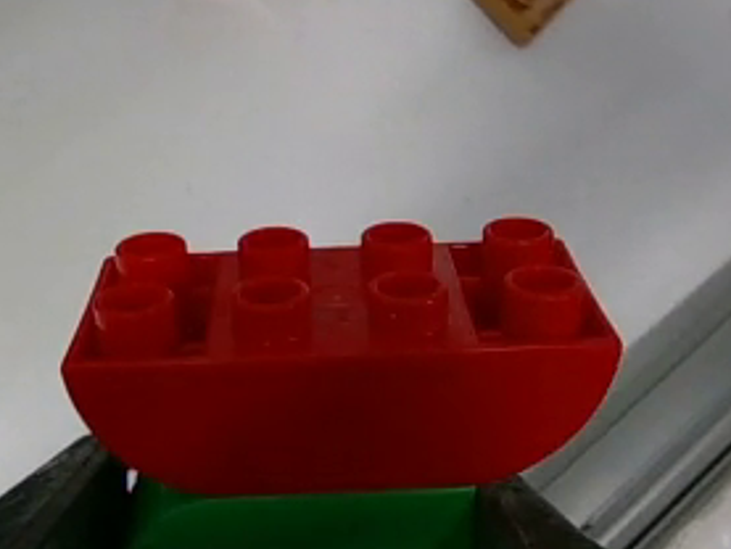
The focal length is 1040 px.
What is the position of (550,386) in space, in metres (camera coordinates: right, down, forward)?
(0.021, 0.013, 0.119)

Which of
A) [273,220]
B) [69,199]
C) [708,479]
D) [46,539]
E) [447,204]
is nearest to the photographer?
[46,539]

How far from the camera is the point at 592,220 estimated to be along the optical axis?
0.414m

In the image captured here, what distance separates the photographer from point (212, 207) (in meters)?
0.360

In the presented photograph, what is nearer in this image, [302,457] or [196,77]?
[302,457]

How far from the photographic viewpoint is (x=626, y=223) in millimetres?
419

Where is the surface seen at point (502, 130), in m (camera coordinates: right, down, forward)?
(0.053, -0.055, 0.407)

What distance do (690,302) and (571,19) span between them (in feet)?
0.405

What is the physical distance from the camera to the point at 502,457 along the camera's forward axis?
0.404 ft

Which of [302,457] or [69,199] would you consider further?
[69,199]

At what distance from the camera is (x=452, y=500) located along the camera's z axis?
0.421 ft

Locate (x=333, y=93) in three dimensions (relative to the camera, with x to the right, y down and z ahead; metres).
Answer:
(-0.012, -0.065, 0.385)

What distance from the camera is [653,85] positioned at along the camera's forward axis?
43.6 centimetres

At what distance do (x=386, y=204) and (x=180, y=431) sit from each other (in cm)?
26.9

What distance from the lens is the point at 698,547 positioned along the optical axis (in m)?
0.395

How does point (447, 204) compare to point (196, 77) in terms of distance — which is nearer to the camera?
point (196, 77)

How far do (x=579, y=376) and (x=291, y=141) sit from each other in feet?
0.879

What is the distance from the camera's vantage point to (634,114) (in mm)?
430

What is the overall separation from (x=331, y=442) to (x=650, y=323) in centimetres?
31.5

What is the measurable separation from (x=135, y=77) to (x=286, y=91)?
0.054m

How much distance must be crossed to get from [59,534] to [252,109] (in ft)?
0.906

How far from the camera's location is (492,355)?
0.117 m

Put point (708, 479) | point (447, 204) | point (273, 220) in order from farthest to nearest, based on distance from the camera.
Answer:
1. point (708, 479)
2. point (447, 204)
3. point (273, 220)
